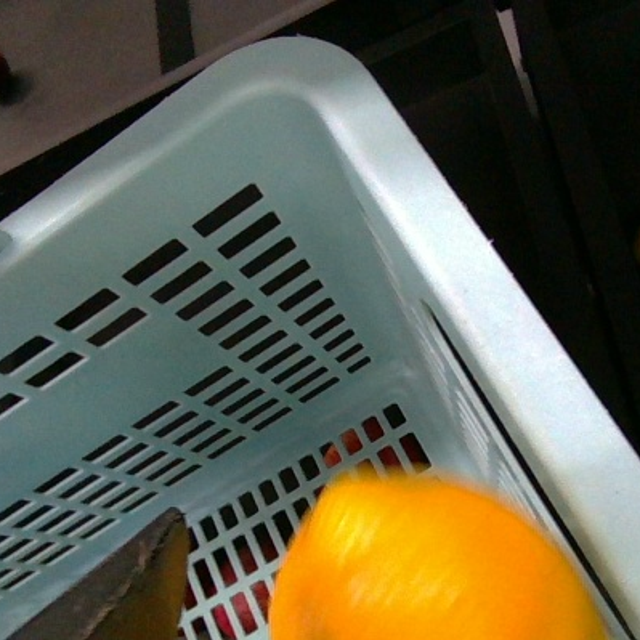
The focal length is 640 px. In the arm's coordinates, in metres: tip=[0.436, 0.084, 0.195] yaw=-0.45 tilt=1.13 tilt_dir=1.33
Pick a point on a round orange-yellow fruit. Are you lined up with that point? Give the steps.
Round orange-yellow fruit: at (441, 632)
Spot straight below the gripper: (493, 598)
Error right in the picture ≈ -0.010 m
Error up in the picture ≈ -0.007 m
Picture right, in the arm's axes = (cos(yaw), sin(yaw)) = (cos(-0.45), sin(-0.45)) = (0.900, -0.435)
Picture up, in the arm's axes = (-sin(yaw), cos(yaw)) = (0.435, 0.900)
Move = error right × picture right + error up × picture up = -0.010 × (0.900, -0.435) + (-0.007) × (0.435, 0.900) = (-0.012, -0.002) m
New position = tip + move = (0.436, 0.084) + (-0.012, -0.002) = (0.424, 0.082) m
Distance to move = √((-0.012)² + (-0.002)²) = 0.012 m
Lined up (within 0.02 m)? 0.012 < 0.02, so yes
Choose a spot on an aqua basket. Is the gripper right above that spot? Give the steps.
Aqua basket: at (507, 337)
Spot straight below the gripper: (493, 598)
Error right in the picture ≈ 0.012 m
Error up in the picture ≈ 0.048 m
Picture right, in the arm's axes = (cos(yaw), sin(yaw)) = (cos(-0.45), sin(-0.45)) = (0.900, -0.435)
Picture up, in the arm's axes = (-sin(yaw), cos(yaw)) = (0.435, 0.900)
Move = error right × picture right + error up × picture up = 0.012 × (0.900, -0.435) + 0.048 × (0.435, 0.900) = (0.032, 0.038) m
New position = tip + move = (0.436, 0.084) + (0.032, 0.038) = (0.468, 0.122) m
Distance to move = √(0.032² + 0.038²) = 0.050 m
Lined up (within 0.02 m)? 0.050 ≥ 0.02, so no
